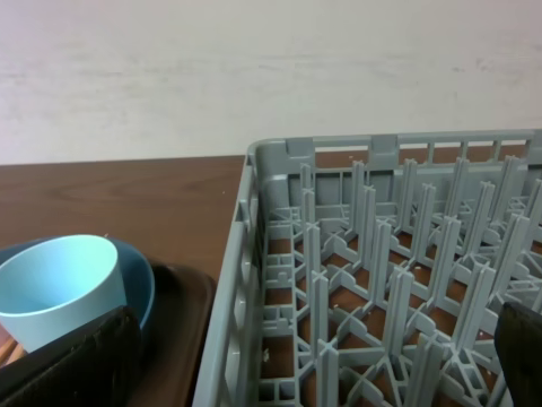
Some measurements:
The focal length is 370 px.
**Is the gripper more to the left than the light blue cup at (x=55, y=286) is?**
no

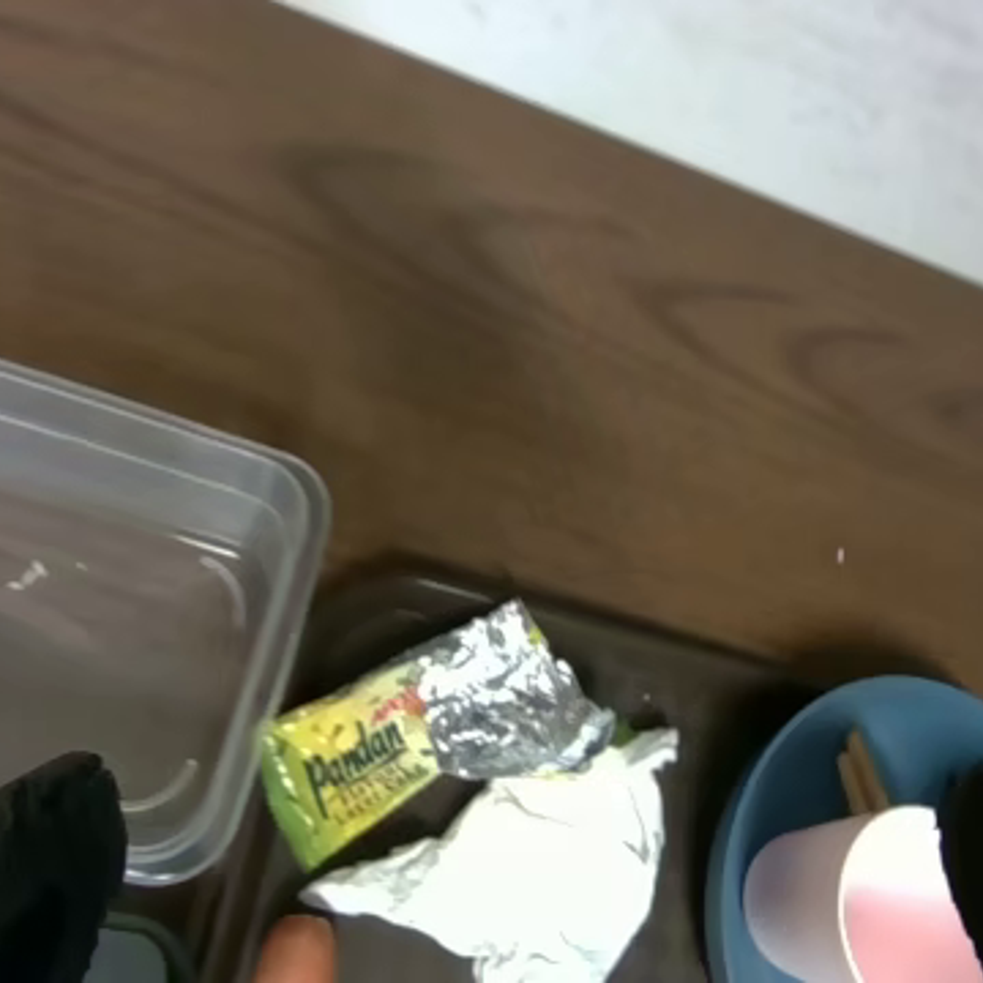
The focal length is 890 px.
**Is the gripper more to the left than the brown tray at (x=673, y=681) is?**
yes

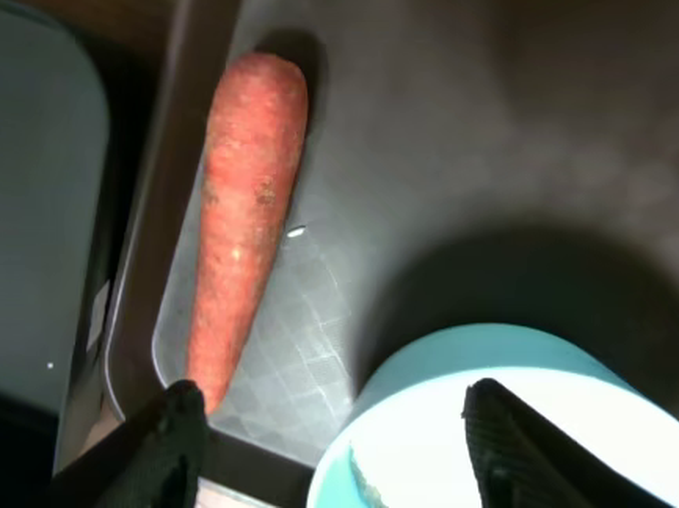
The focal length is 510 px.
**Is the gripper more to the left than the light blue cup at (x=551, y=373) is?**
yes

